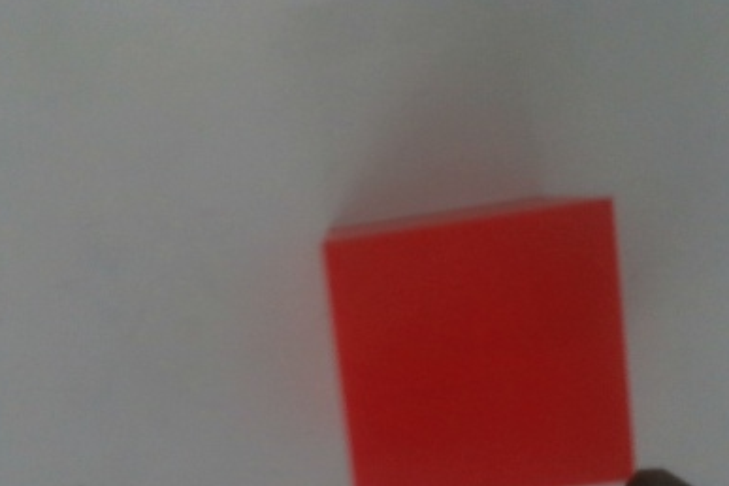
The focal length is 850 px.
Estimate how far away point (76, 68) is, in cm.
18.6
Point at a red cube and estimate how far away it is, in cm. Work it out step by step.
Position in the image: (477, 291)
Edges: (341, 371), (621, 334)
Size in the image = sqrt((621 - 341)^2 + (371 - 334)^2) = 282 px
Real size ≈ 4.8 cm
Depth = focal length * real size / size in the image = 850 * 4.8 / 282 = 14.5 cm
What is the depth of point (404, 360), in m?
0.145
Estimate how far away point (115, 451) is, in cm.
19.9
